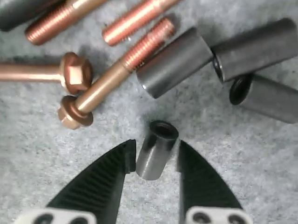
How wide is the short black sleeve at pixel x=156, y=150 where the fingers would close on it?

1.7 cm

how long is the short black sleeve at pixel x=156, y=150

3.6 cm

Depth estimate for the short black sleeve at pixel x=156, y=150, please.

11.5 cm

